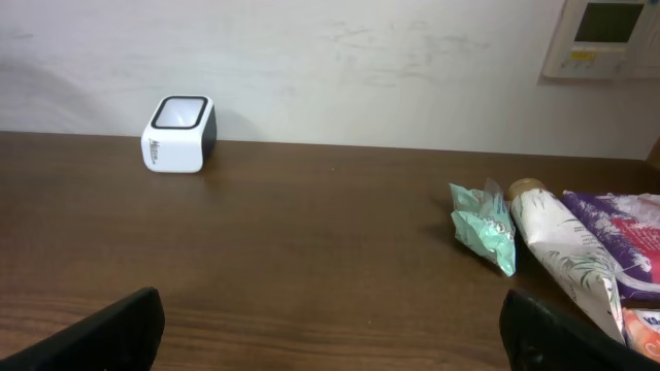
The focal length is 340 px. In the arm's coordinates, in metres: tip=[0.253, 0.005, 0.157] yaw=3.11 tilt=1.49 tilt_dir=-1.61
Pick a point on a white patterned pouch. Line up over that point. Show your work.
White patterned pouch: pixel (562, 247)
Where the gripper would land: below the image
Gap right in the image ≈ 0.240 m
Gap up in the image ≈ 0.196 m
Image right, in the arm's axes = (cos(yaw), sin(yaw)) = (cos(3.11), sin(3.11)) = (-1.000, 0.032)
Image up, in the arm's axes = (-sin(yaw), cos(yaw)) = (-0.032, -1.000)
Move = gap right × image right + gap up × image up = 0.240 × (-1.000, 0.032) + 0.196 × (-0.032, -1.000) = (-0.246, -0.188) m
New position = tip + move = (0.253, 0.005) + (-0.246, -0.188) = (0.007, -0.183) m
Distance to move = √((-0.246)² + (-0.188)²) = 0.310 m
Lined up already (within 0.02 m)? 0.310 ≥ 0.02, so no
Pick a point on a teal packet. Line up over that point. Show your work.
Teal packet: pixel (484, 226)
Where the gripper would land: below the image
Gap right in the image ≈ 0.166 m
Gap up in the image ≈ 0.217 m
Image right, in the arm's axes = (cos(yaw), sin(yaw)) = (cos(3.11), sin(3.11)) = (-1.000, 0.032)
Image up, in the arm's axes = (-sin(yaw), cos(yaw)) = (-0.032, -1.000)
Move = gap right × image right + gap up × image up = 0.166 × (-1.000, 0.032) + 0.217 × (-0.032, -1.000) = (-0.173, -0.212) m
New position = tip + move = (0.253, 0.005) + (-0.173, -0.212) = (0.080, -0.207) m
Distance to move = √((-0.173)² + (-0.212)²) = 0.274 m
Lined up already (within 0.02 m)? 0.274 ≥ 0.02, so no
